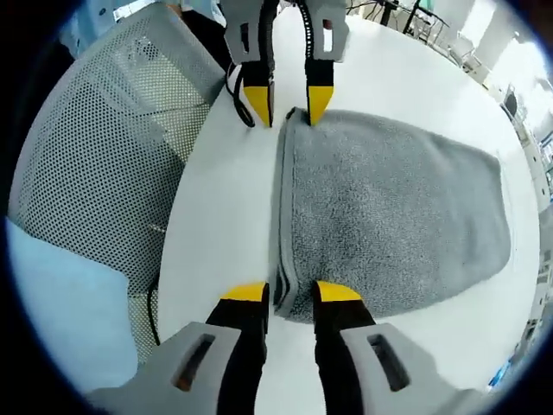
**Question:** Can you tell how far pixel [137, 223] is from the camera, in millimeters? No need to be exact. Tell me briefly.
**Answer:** Close to 143mm.

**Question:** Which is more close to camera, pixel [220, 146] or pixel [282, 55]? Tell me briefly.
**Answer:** Going with pixel [220, 146].

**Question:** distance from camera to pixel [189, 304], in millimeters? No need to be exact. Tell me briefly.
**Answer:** Close to 121mm.

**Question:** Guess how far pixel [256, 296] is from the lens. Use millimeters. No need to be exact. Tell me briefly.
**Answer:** Close to 89mm.

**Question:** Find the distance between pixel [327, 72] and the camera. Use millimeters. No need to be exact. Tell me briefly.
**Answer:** Depth: 113mm.

